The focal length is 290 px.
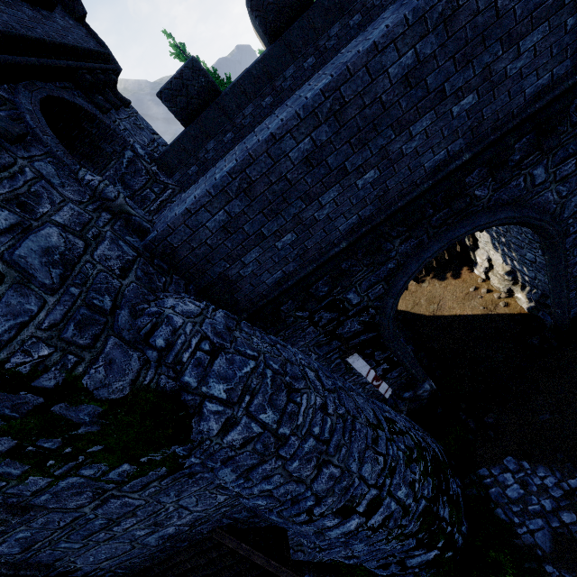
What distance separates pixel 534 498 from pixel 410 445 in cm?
444

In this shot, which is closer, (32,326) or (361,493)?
(32,326)

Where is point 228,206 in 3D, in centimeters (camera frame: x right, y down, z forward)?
(-106, -144, 508)

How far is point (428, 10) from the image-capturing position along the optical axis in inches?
157

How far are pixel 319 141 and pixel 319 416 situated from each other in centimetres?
474

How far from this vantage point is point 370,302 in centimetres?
778

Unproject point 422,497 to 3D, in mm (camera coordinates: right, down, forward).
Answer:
(3214, 5010, 6926)

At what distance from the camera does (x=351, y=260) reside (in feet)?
22.5

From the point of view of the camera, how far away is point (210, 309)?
4938 millimetres

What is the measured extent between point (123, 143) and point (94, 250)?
15.1 feet

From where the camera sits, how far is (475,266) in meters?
13.1

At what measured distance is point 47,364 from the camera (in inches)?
117

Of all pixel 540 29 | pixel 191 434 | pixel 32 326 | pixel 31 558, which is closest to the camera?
pixel 32 326

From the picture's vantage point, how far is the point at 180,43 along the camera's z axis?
11781 mm

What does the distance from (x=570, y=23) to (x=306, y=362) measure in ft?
23.1

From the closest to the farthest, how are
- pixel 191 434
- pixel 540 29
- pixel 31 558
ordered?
pixel 191 434
pixel 540 29
pixel 31 558

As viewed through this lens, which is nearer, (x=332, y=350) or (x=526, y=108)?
(x=526, y=108)

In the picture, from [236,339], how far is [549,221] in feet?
25.8

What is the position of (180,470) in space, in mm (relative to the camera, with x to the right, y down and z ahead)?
(-1715, 2893, 4594)

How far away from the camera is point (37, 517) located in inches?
183

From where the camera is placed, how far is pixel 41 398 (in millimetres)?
3129

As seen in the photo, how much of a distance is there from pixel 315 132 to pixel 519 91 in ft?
11.6

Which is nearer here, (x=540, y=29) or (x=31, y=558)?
(x=540, y=29)
